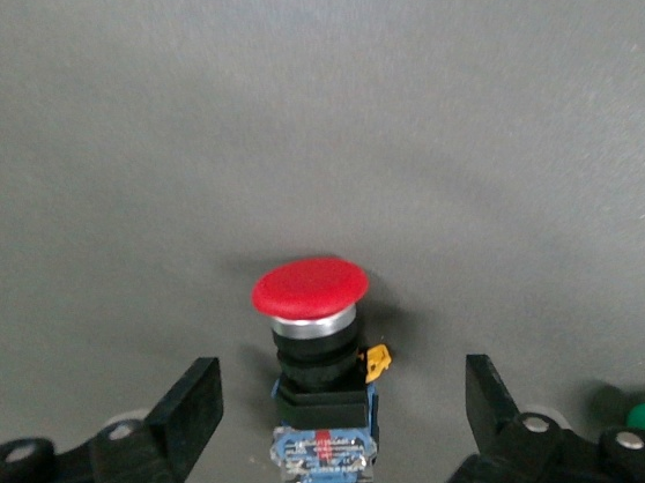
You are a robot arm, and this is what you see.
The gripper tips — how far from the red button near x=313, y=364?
3.1 cm
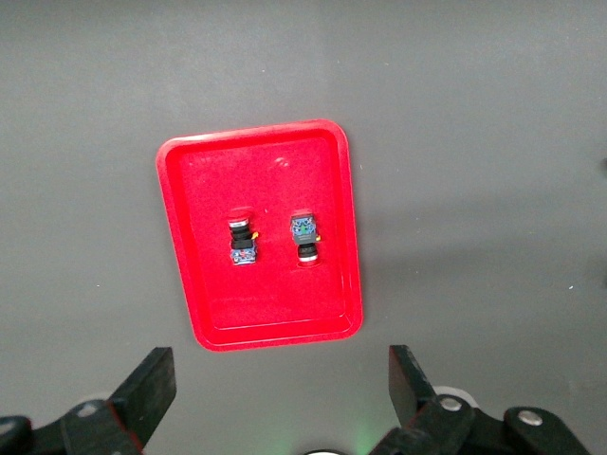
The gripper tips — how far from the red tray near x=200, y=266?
43.2 cm
